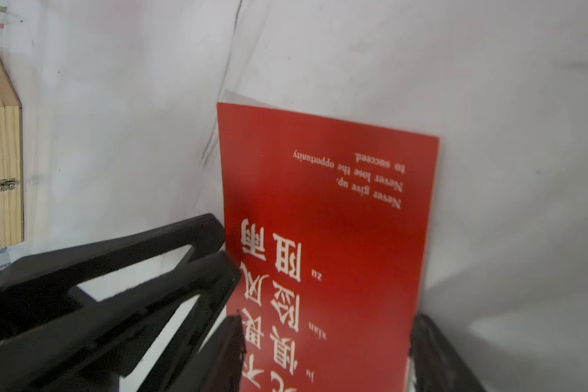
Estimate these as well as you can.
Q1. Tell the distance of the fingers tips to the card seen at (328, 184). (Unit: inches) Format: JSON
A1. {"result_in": 1.7}

